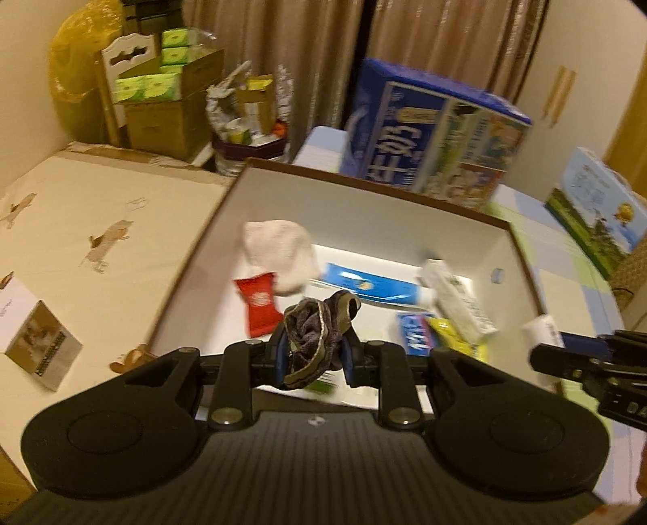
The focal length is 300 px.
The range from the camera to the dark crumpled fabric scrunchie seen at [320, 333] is 0.124 meters.
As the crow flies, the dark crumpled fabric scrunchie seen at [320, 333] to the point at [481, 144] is 0.422 meters.
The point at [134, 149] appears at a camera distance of 0.994 meters.
